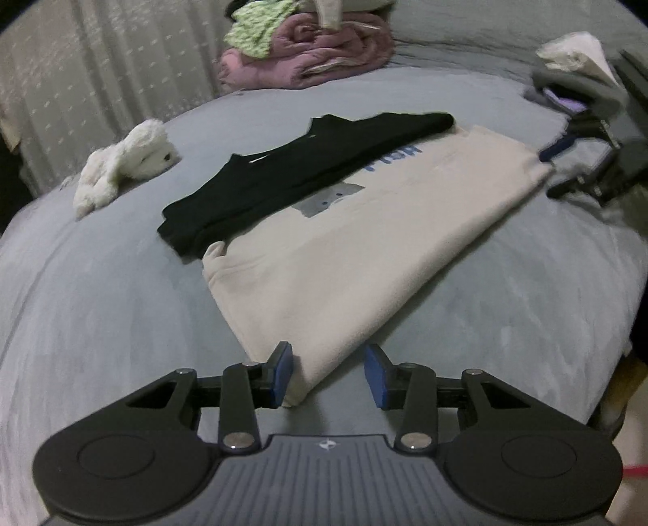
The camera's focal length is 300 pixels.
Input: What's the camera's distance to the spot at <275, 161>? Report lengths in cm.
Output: I'd say 35.0 centimetres.
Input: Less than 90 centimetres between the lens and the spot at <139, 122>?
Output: No.
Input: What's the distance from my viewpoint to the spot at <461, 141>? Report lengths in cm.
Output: Looks like 32.7 centimetres.
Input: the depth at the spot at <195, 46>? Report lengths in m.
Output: Somewhere near 1.621 metres.
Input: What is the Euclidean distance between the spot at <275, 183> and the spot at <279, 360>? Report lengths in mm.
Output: 229 millimetres or so.
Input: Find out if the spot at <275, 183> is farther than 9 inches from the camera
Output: Yes.
